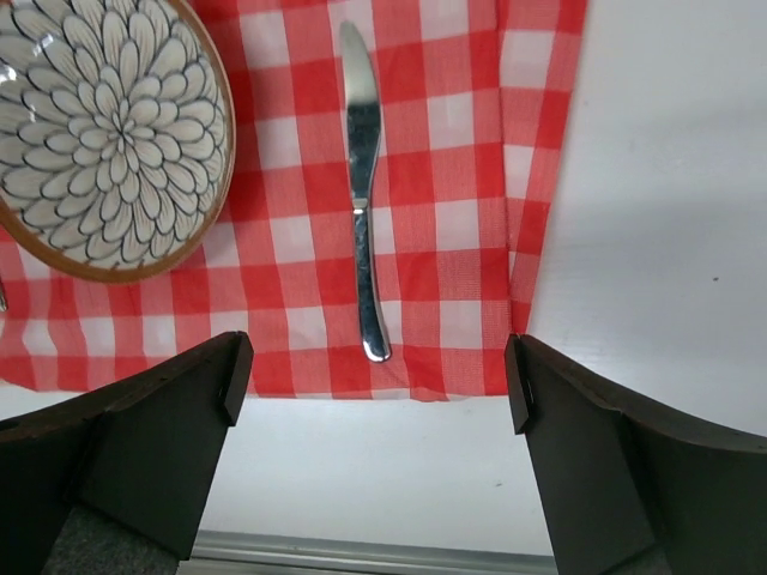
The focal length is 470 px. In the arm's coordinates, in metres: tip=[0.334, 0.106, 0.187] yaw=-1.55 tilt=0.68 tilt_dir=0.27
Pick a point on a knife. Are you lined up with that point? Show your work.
Knife: at (363, 107)
Going straight down, the gripper lands at: (435, 261)
Gap right in the image ≈ -0.048 m
Gap up in the image ≈ 0.097 m
Image right, in the arm's axes = (cos(yaw), sin(yaw)) = (cos(-1.55), sin(-1.55)) = (0.021, -1.000)
Image up, in the arm's axes = (-sin(yaw), cos(yaw)) = (1.000, 0.021)
Move = gap right * image right + gap up * image up = -0.048 * (0.021, -1.000) + 0.097 * (1.000, 0.021) = (0.096, 0.050) m
Goal = tip + move = (0.334, 0.106) + (0.096, 0.050) = (0.430, 0.156) m
Length of the move = sqrt(0.096^2 + 0.050^2) = 0.108 m
Lined up (within 0.02 m)? 0.108 >= 0.02, so no
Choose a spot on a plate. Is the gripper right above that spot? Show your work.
Plate: at (118, 110)
Going straight down, the gripper lands at: (435, 261)
Gap right in the image ≈ -0.222 m
Gap up in the image ≈ 0.099 m
Image right, in the arm's axes = (cos(yaw), sin(yaw)) = (cos(-1.55), sin(-1.55)) = (0.021, -1.000)
Image up, in the arm's axes = (-sin(yaw), cos(yaw)) = (1.000, 0.021)
Move = gap right * image right + gap up * image up = -0.222 * (0.021, -1.000) + 0.099 * (1.000, 0.021) = (0.094, 0.224) m
Goal = tip + move = (0.334, 0.106) + (0.094, 0.224) = (0.428, 0.330) m
Length of the move = sqrt(0.094^2 + 0.224^2) = 0.243 m
Lined up (within 0.02 m)? 0.243 >= 0.02, so no
